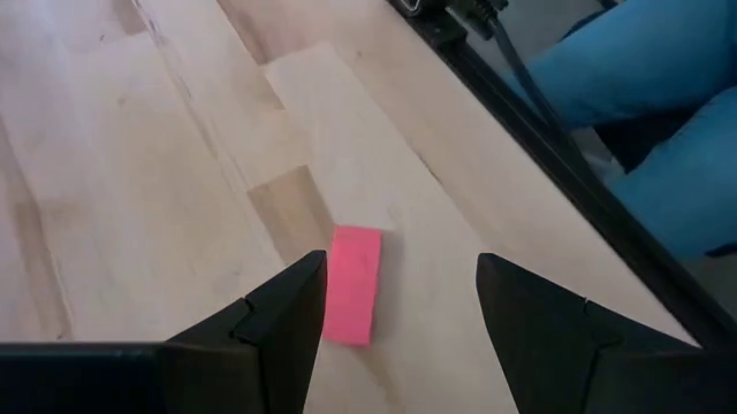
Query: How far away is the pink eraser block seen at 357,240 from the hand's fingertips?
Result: 0.058 meters
